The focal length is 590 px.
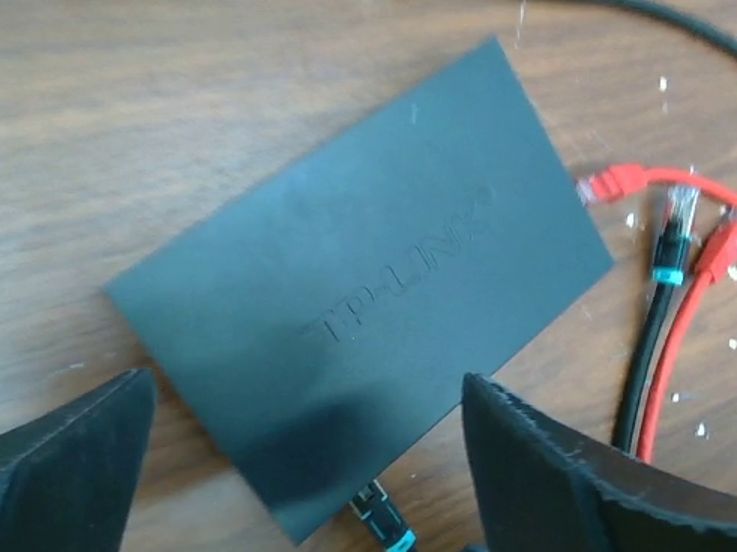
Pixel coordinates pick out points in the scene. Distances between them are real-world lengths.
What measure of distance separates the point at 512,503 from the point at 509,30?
0.201 meters

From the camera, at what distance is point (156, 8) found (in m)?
0.190

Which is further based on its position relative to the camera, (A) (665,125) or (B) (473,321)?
(A) (665,125)

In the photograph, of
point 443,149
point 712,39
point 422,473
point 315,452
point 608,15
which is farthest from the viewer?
point 712,39

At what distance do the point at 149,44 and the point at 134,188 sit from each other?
0.048m

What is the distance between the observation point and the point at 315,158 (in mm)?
184

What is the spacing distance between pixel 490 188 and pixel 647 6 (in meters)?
0.139

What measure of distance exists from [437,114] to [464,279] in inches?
2.26

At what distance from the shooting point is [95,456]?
0.108m

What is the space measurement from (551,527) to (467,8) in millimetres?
208

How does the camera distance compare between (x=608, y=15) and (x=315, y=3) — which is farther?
(x=608, y=15)

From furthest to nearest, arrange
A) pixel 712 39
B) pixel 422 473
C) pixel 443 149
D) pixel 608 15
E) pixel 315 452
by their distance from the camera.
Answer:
1. pixel 712 39
2. pixel 608 15
3. pixel 422 473
4. pixel 443 149
5. pixel 315 452

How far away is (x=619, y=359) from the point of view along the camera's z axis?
10.44 inches

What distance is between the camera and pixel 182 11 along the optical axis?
7.61 inches

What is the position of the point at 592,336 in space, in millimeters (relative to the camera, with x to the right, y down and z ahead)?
(97, 27, 259)

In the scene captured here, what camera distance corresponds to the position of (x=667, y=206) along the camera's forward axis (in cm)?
27.2

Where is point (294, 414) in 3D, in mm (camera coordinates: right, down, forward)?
(-23, 43, 180)

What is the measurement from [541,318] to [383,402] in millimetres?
69

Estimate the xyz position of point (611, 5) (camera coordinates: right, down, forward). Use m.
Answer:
(0.108, -0.121, 0.268)

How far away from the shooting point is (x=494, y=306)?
8.28 inches

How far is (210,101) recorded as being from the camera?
7.72 inches

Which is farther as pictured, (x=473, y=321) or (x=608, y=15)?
(x=608, y=15)

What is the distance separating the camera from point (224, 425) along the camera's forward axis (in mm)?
171
